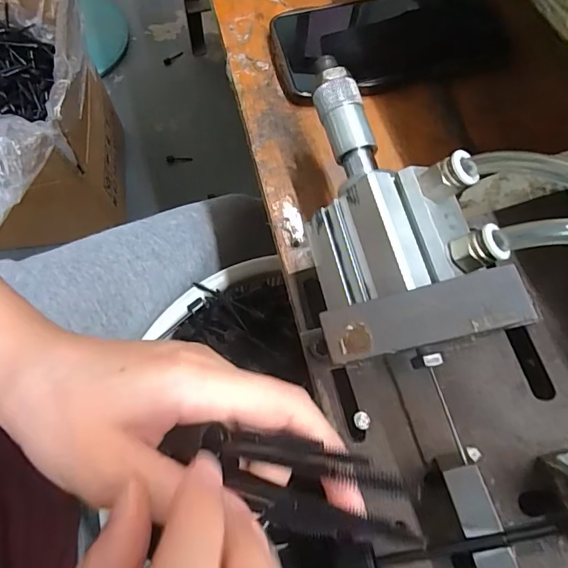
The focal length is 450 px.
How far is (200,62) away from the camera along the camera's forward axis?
112.9 cm

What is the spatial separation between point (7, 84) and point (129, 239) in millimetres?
503

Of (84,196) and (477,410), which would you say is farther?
(84,196)

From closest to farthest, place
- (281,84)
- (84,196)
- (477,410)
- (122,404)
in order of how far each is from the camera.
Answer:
1. (122,404)
2. (477,410)
3. (281,84)
4. (84,196)

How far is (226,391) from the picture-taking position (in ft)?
0.542

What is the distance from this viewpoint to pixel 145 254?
0.439 m

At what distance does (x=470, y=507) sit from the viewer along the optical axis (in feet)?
0.634

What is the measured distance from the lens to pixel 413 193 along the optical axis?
0.190 meters

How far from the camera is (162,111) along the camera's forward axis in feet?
3.530

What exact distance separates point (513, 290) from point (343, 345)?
6.0 cm

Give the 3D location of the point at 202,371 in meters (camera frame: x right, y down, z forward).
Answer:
(-0.031, 0.030, 0.166)

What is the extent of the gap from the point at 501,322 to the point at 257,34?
10.68 inches

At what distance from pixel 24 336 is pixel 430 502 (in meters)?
0.190

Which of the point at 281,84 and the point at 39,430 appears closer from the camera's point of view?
the point at 39,430

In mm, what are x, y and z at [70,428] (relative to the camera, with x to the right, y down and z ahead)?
(-74, 48, 155)

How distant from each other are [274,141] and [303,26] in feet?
0.492

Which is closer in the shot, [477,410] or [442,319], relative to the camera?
[442,319]

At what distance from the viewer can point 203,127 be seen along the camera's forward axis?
106.5cm

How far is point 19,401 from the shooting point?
0.522 ft

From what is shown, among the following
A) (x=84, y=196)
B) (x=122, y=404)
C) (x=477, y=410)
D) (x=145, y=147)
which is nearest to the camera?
(x=122, y=404)

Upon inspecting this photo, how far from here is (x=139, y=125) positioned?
107.7cm

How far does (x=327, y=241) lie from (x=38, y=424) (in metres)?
0.139

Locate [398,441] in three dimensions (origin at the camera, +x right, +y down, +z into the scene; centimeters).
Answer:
(5.1, 7.0, 23.0)
